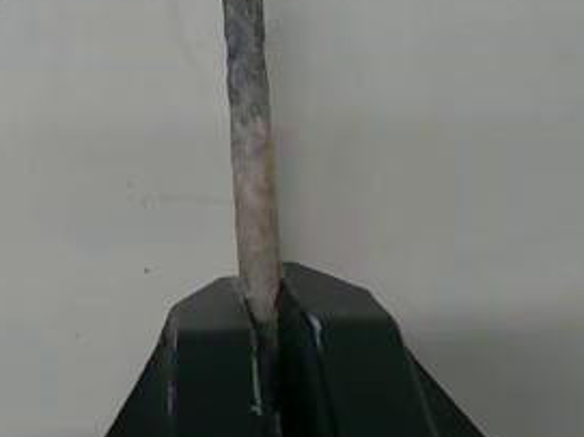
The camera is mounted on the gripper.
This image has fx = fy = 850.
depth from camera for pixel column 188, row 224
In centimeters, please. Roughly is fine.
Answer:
10 cm
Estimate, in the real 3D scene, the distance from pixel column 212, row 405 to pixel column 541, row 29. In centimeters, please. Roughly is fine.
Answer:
7 cm
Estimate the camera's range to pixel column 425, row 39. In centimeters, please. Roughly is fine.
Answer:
11 cm
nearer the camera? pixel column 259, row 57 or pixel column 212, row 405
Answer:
Pixel column 212, row 405
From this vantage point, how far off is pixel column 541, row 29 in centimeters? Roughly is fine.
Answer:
11 cm
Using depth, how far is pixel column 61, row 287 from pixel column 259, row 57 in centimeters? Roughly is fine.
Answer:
4 cm
